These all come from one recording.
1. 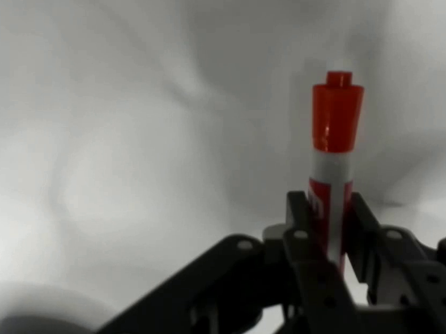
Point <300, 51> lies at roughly 6.3in from the camera.
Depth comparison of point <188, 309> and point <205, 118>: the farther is point <205, 118>.
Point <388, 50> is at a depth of 6.1in.
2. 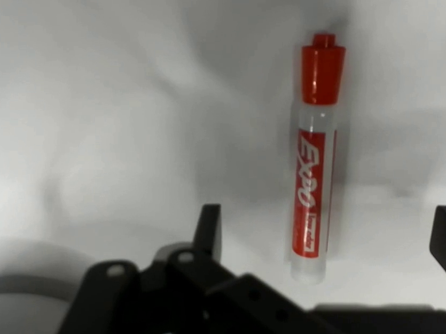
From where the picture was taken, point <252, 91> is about 7.2in away.
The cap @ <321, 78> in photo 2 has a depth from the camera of 6.5in.
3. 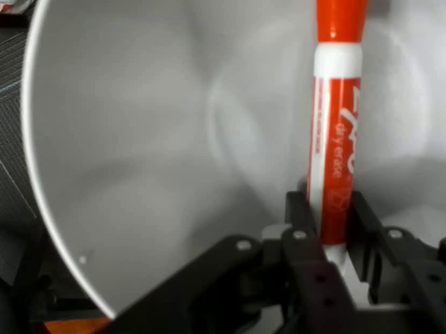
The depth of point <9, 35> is 35.6in.
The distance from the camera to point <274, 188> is 6.9in.
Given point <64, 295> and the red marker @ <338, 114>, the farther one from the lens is point <64, 295>.
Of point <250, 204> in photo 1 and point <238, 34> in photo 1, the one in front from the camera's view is point <238, 34> in photo 1.
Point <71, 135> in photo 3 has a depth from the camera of 4.9in.
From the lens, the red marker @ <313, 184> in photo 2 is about 7.2in away.
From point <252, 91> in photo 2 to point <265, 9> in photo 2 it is 1.4in.
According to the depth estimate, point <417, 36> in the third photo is 5.6in from the camera.
